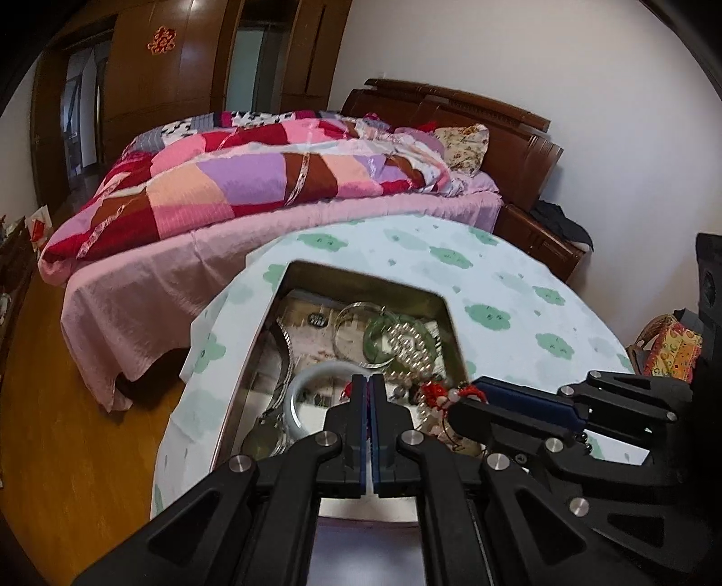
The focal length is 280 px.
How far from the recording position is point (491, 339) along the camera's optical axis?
0.288 metres

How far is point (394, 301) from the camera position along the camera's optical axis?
0.854ft

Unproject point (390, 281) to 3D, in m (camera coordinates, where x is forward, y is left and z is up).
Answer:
(0.248, -0.024, 0.026)

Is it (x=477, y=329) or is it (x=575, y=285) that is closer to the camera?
(x=477, y=329)

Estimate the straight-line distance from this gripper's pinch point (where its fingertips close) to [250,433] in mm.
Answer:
84

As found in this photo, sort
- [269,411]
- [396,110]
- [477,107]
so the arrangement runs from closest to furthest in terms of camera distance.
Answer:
[269,411]
[477,107]
[396,110]

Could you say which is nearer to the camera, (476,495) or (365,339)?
(476,495)

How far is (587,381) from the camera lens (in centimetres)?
10.2

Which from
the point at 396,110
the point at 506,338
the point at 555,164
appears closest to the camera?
the point at 506,338

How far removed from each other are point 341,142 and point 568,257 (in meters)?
1.209

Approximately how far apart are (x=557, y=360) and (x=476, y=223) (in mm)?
1161

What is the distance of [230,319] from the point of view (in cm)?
22.7

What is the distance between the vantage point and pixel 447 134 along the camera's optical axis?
1421 mm

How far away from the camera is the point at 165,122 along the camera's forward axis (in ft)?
5.678

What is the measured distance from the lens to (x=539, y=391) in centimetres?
10.2

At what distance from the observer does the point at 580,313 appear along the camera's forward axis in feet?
1.197

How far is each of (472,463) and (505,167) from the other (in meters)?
1.742

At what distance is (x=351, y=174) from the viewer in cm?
87.0

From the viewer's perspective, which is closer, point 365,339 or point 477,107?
point 365,339

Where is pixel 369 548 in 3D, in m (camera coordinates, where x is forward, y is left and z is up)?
(0.119, -0.003, -0.140)

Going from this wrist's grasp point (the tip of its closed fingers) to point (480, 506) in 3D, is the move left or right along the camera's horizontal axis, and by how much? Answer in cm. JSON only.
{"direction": "right", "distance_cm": 3.3}

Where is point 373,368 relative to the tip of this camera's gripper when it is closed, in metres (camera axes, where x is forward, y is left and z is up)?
(0.090, -0.008, -0.011)

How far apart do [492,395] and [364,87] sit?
10.385 ft

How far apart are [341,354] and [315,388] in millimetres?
39

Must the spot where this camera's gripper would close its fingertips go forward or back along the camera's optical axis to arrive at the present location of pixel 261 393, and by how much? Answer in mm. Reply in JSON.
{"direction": "forward", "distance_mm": 49}

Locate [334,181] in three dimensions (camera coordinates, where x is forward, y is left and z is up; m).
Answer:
(0.814, 0.093, 0.412)

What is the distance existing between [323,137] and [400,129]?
27.27 inches
